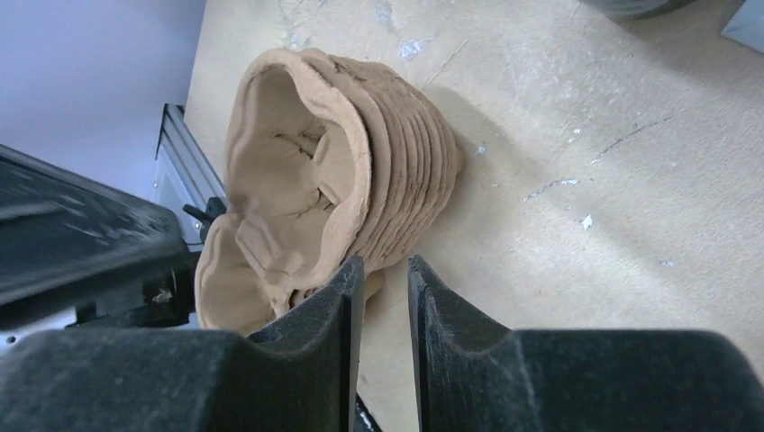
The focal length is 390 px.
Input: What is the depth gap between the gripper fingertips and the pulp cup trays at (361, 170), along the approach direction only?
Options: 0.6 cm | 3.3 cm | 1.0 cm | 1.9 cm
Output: 3.3 cm
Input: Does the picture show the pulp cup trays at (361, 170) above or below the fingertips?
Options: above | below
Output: above
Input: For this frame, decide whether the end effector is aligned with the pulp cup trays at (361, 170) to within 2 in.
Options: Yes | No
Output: Yes
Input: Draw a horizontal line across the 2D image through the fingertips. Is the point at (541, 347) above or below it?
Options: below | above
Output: below
